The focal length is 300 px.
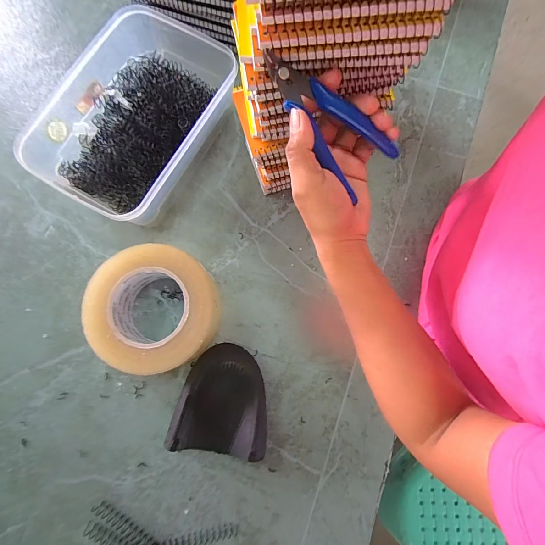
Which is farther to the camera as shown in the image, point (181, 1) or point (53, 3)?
point (53, 3)

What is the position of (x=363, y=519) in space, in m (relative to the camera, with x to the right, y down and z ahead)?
(0.096, 0.262, 0.321)

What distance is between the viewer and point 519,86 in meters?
1.410

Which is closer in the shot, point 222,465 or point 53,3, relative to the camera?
point 222,465

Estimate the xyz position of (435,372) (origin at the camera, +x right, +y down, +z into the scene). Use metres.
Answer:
(0.139, 0.086, 0.258)

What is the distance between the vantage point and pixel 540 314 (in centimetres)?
15.6

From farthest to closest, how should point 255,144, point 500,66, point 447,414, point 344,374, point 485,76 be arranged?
1. point 500,66
2. point 485,76
3. point 344,374
4. point 255,144
5. point 447,414

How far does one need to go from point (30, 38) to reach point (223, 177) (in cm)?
35.2

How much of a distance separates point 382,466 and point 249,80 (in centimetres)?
39.8

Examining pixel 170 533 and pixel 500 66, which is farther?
pixel 500 66

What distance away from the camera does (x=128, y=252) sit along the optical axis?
0.316 m

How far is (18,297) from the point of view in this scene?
1.180ft

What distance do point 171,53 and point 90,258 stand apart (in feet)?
0.910

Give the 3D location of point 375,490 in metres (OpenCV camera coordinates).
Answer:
(0.110, 0.232, 0.322)

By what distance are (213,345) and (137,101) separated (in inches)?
12.10

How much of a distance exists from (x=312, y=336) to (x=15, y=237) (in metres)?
0.382

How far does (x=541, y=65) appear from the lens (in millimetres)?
1449

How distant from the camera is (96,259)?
1.194ft

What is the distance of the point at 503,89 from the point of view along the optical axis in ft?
4.650

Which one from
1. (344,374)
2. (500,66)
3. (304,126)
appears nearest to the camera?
(304,126)

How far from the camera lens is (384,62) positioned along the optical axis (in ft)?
0.765

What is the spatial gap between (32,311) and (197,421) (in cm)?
23.8

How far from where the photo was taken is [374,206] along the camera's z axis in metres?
0.380
